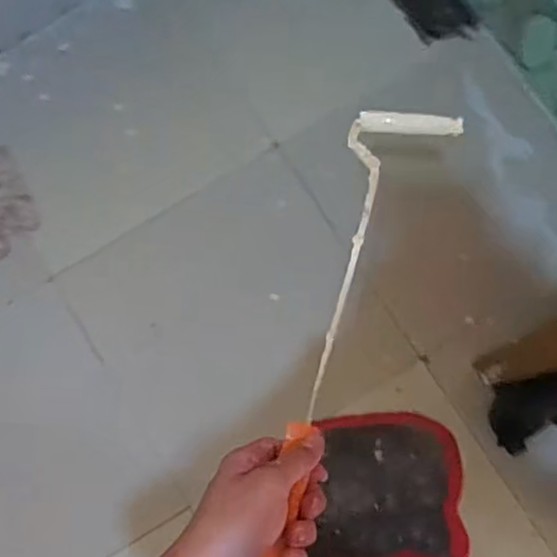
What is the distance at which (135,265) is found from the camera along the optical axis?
5.364 feet

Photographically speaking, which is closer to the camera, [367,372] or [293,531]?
[293,531]

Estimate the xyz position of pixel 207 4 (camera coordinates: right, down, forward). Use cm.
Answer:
(-16.5, -65.2, 177.2)

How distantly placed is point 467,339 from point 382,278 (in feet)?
0.77

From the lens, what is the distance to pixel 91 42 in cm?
173.4

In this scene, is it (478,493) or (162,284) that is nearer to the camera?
(478,493)

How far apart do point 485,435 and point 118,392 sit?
83.4cm

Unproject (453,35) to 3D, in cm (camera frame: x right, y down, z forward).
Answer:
(42.4, -57.3, 169.8)

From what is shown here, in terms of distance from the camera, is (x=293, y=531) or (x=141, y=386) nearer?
(x=293, y=531)

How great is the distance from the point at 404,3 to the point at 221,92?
1.604 ft

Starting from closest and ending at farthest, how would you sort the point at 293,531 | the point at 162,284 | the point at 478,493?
the point at 293,531 < the point at 478,493 < the point at 162,284

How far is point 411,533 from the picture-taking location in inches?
55.09

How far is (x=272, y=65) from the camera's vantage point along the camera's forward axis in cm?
177.4

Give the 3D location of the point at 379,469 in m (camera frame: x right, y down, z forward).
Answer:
(0.222, 0.417, 1.447)

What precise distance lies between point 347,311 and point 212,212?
39.0 centimetres

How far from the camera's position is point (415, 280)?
5.048 feet

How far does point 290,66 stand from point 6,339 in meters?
0.94

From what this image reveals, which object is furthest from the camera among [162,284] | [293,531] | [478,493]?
[162,284]

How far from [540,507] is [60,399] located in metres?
1.10

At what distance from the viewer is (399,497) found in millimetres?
1425

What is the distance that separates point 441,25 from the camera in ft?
5.57

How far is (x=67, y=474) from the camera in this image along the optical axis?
1.55 m

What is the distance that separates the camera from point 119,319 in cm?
160.9
